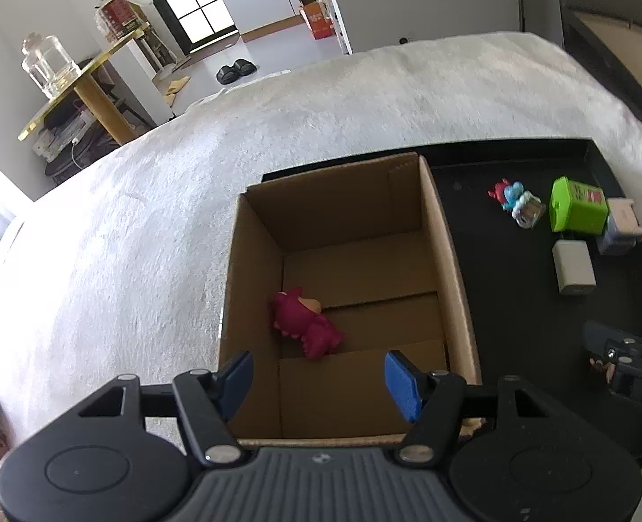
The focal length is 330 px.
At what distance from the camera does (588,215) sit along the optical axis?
22.3cm

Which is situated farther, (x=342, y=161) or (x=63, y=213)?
(x=63, y=213)

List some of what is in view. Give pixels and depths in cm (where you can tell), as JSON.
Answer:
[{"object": "white fuzzy cover", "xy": [146, 230], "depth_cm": 45.8}, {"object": "clear glass jar", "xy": [46, 63]}]

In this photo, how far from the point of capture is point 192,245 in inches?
15.53

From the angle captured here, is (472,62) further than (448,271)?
Yes

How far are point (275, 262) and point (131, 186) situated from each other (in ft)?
1.471

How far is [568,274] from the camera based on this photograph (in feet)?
0.733

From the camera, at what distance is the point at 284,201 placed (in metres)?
0.268

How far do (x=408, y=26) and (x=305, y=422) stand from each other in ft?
5.190

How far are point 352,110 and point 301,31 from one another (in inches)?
79.32

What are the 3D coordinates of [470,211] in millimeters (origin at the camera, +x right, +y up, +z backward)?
(146, 50, -300)

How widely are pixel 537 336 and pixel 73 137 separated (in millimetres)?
1640

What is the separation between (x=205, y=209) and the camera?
0.427 m

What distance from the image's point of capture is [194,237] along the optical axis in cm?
40.1

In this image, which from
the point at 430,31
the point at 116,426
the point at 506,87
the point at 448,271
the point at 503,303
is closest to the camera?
the point at 116,426

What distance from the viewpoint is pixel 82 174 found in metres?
0.732

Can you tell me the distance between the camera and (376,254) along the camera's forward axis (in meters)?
0.294

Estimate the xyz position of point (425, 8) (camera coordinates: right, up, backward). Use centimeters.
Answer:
(46.1, 113.1, -110.2)
